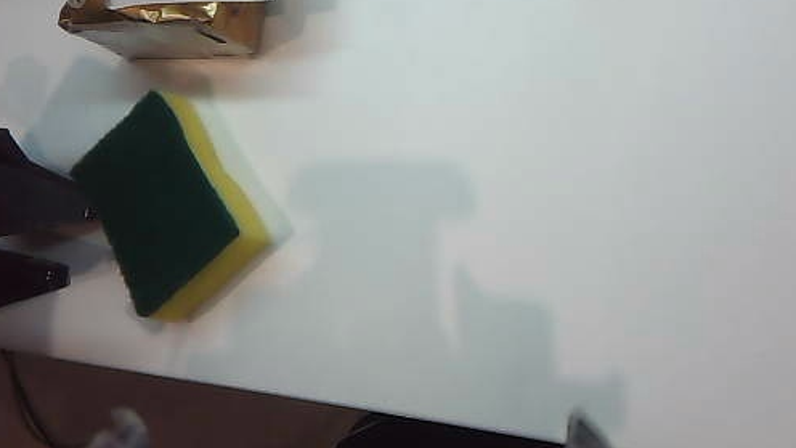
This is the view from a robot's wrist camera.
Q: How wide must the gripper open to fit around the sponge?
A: approx. 7.1 cm
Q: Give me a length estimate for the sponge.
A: approx. 10.7 cm
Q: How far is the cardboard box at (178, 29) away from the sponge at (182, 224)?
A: approx. 10.0 cm
